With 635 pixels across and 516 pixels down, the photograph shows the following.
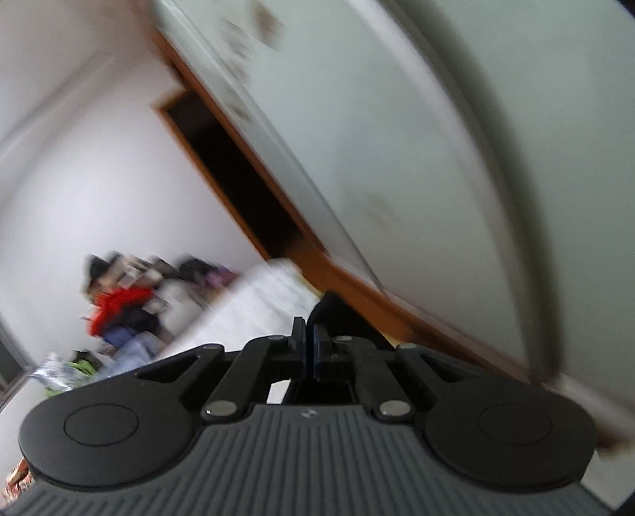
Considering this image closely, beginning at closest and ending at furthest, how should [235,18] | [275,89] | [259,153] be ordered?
[235,18] < [275,89] < [259,153]

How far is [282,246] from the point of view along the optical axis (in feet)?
11.167

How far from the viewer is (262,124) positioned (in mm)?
1043

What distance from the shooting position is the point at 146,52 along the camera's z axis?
229.0 centimetres

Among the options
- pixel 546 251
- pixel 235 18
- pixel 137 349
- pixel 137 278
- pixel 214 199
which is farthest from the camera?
pixel 214 199

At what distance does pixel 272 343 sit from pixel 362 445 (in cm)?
5.8

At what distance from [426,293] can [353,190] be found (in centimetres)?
35.4

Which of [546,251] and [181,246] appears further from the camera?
[181,246]

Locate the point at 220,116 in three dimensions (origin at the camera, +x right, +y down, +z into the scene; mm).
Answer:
(-575, -870, 1635)

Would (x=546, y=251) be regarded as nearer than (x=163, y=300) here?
Yes

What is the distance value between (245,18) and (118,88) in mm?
2896

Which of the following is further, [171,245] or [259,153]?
[171,245]

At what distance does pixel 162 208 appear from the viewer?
103.85 inches

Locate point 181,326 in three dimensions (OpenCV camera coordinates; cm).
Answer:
(-104.3, 56.3, 212.6)

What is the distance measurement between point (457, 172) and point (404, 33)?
0.204 metres

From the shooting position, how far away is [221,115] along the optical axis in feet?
5.350

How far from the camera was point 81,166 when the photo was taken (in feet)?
7.446

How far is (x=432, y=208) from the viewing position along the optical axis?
488 millimetres

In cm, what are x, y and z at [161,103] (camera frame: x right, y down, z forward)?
(-157.7, -158.5, 247.9)

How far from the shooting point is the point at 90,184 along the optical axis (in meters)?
2.333

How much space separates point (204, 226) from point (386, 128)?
2.645m

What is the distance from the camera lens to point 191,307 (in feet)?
7.537

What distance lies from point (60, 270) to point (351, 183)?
324.1 centimetres
